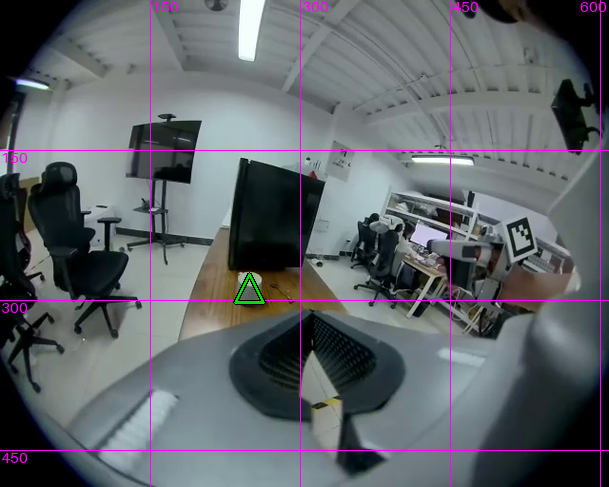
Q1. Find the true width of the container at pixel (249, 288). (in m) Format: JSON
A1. {"result_m": 0.079}

